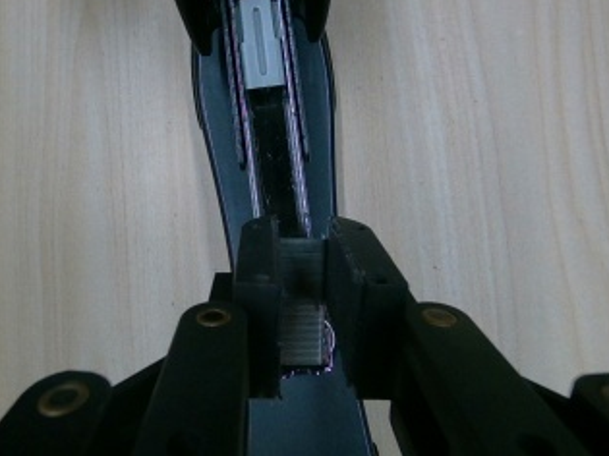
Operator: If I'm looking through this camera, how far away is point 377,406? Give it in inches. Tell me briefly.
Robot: Point 377,406 lies at roughly 6.6 inches from the camera.
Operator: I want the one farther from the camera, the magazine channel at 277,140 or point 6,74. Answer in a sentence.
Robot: Of the pair the magazine channel at 277,140 and point 6,74, the one farther out is point 6,74.
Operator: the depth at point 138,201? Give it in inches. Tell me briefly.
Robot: Point 138,201 lies at roughly 6.5 inches from the camera.
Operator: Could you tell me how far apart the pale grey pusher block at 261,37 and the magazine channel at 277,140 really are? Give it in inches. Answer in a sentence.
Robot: The segment joining the pale grey pusher block at 261,37 and the magazine channel at 277,140 has a length of 1.2 inches.
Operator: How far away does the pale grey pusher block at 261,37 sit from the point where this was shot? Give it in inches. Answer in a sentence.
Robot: The distance between the camera and the pale grey pusher block at 261,37 comes out to 5.0 inches.
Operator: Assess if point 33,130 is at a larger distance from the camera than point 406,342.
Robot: yes
